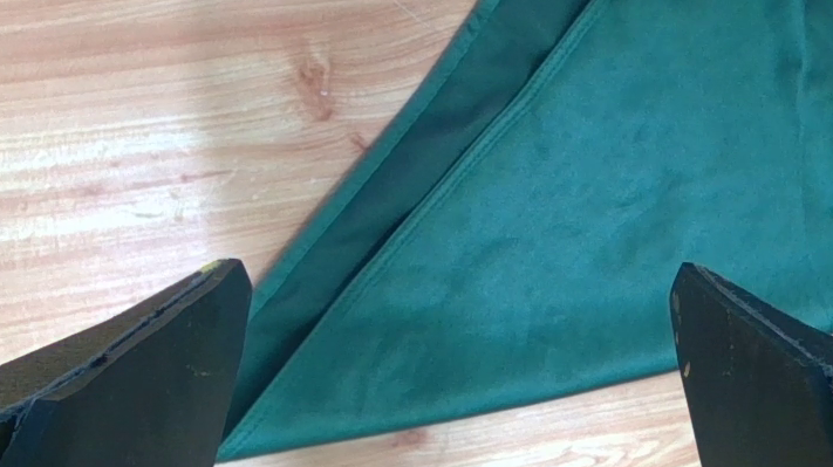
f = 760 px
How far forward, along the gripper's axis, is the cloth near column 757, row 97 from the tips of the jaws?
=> 21.0 centimeters
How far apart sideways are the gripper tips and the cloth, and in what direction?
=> Right: 15.3 centimeters
